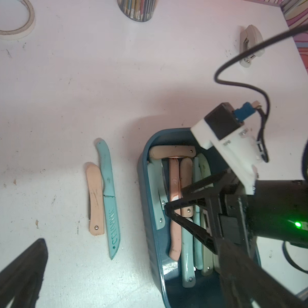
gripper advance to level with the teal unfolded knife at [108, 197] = 14.3 centimeters
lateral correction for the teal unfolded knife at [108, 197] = left
